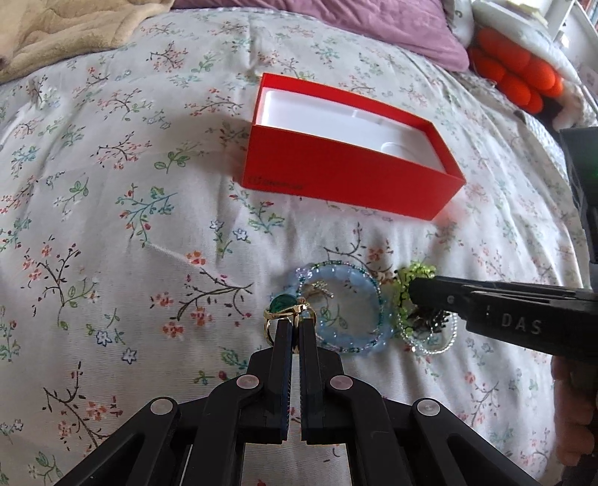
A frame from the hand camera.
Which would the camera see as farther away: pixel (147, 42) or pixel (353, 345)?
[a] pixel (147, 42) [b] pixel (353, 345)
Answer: a
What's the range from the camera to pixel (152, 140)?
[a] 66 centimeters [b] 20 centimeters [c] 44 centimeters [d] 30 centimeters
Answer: b
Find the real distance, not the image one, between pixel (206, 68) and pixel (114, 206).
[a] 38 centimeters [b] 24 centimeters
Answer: b
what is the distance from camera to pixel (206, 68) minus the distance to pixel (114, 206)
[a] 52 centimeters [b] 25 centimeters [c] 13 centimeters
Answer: c
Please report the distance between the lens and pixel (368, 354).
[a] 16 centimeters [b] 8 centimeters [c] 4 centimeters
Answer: a
